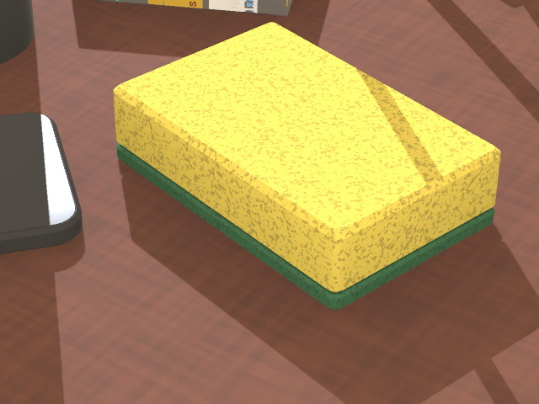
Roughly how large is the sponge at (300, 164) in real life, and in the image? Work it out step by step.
Physical span ≈ 12.2 cm
Endpoints: (140, 74), (448, 247)
Span in pixels = √((448 - 140)² + (247 - 74)²) = 353 px
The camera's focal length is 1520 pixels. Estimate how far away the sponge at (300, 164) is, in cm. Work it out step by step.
Distance = focal length × physical span / span in pixels = 1520 × 12.2 / 353 = 52.5 cm
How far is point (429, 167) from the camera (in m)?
0.481
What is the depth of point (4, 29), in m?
0.584
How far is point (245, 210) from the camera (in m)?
0.484
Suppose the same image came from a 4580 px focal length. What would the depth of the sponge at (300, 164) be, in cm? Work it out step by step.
Distance = focal length × physical span / span in pixels = 4580 × 12.2 / 353 = 158.3 cm
